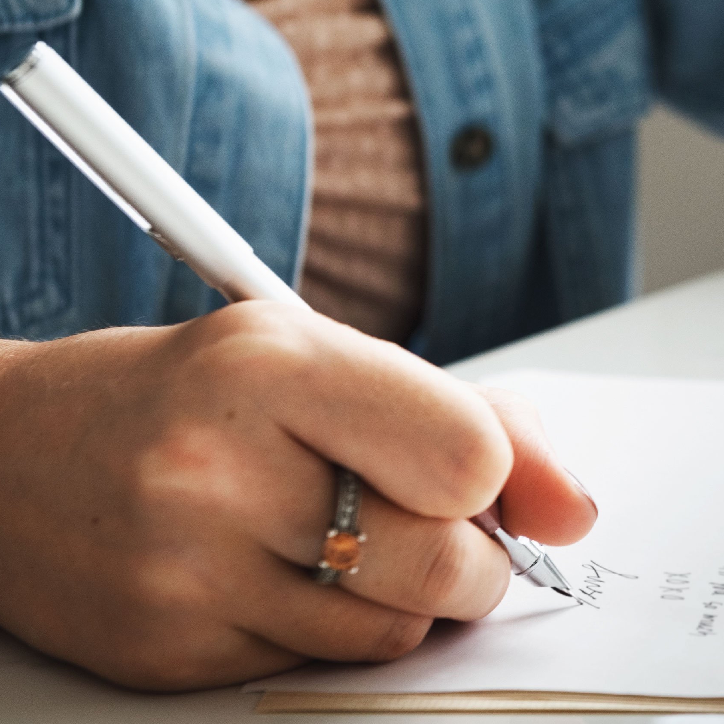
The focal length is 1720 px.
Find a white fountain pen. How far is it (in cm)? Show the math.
Location: (177, 216)
Edges: (18, 67), (570, 594)
Span in the image = √((570 - 18)² + (594 - 67)²) = 763 px
Physical span ≈ 13.6 cm
Depth = focal length × physical span / span in the image = 1720 × 13.6 / 763 = 30.7 cm
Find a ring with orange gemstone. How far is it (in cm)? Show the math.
Location: (342, 532)
Edges: (333, 582), (351, 472)
Span in the image = √((351 - 333)² + (582 - 472)²) = 111 px
Physical span ≈ 1.9 cm
Depth = focal length × physical span / span in the image = 1720 × 1.9 / 111 = 29.4 cm
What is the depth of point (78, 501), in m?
0.30
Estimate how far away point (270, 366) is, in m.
0.29
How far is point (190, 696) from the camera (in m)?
0.30
